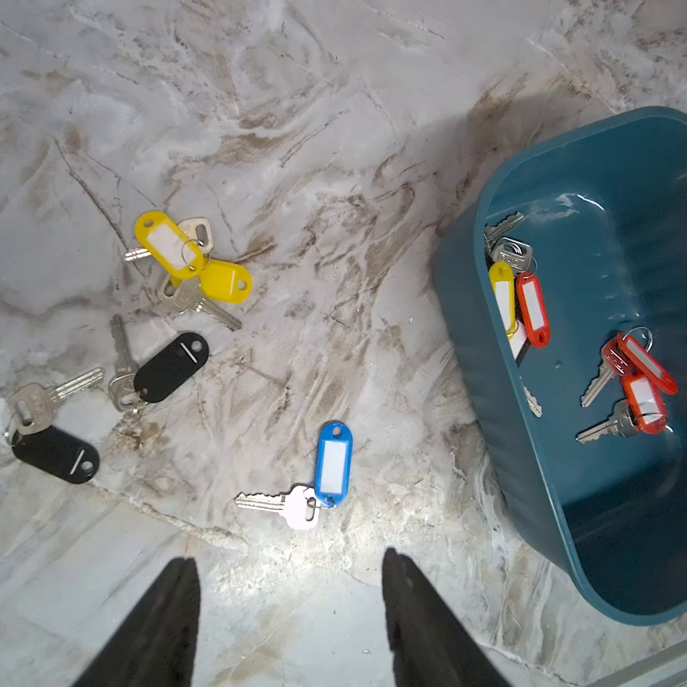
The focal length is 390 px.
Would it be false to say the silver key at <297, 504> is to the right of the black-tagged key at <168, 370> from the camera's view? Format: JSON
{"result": "no"}
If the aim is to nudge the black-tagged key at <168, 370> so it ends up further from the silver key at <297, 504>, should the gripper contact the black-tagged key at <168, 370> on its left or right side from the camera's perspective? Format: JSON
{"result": "right"}
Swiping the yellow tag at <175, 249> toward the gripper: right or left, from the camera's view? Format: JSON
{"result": "right"}
